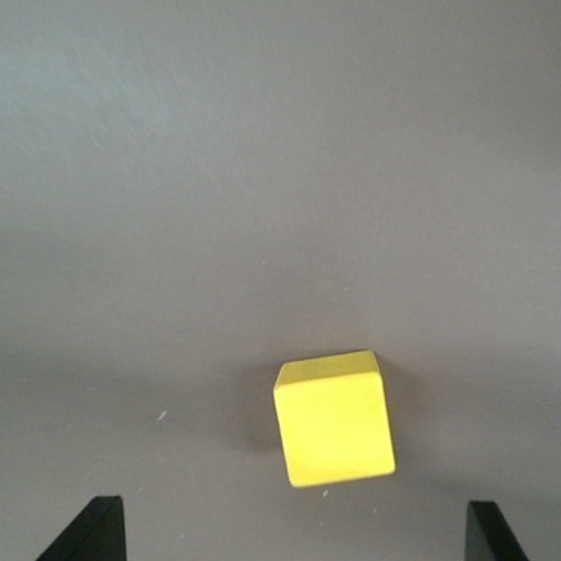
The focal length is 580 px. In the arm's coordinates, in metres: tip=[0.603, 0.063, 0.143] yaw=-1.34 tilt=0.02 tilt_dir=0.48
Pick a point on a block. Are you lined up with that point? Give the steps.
Block: pixel (330, 399)
Where the gripper would land: (314, 412)
Offset right in the image: about 0.006 m
Offset up in the image: about 0.006 m
Image right, in the arm's axes = (cos(yaw), sin(yaw)) = (cos(-1.34), sin(-1.34)) = (0.229, -0.973)
Image up, in the arm's axes = (-sin(yaw), cos(yaw)) = (0.973, 0.229)
Move = offset right * image right + offset up * image up = 0.006 * (0.229, -0.973) + 0.006 * (0.973, 0.229) = (0.007, -0.004) m
Target = tip + move = (0.603, 0.063) + (0.007, -0.004) = (0.610, 0.059) m
Length of the move = sqrt(0.007^2 + (-0.004)^2) = 0.008 m
Lined up (within 0.02 m)? 0.008 < 0.02, so yes
